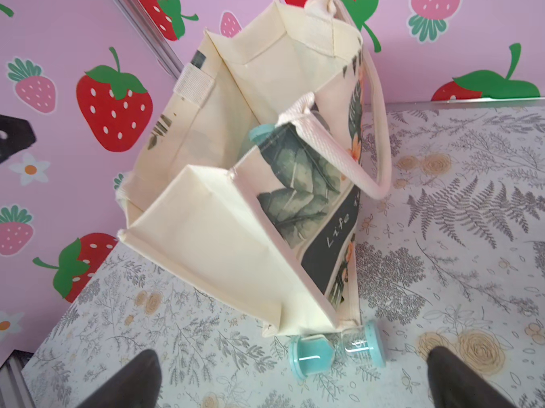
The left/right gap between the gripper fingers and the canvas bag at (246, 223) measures 3.7 cm to the left.
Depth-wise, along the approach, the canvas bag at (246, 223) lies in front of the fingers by 12.6 cm.
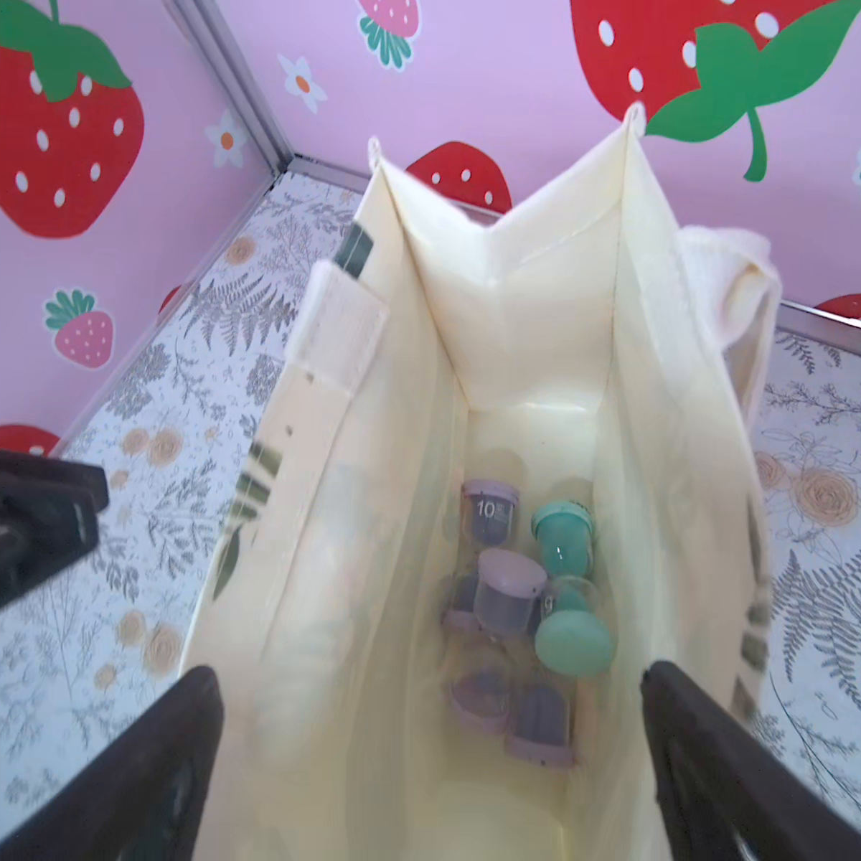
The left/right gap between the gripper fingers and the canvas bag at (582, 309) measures 7.1 cm to the right.
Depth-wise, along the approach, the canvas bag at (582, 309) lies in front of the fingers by 16.5 cm.
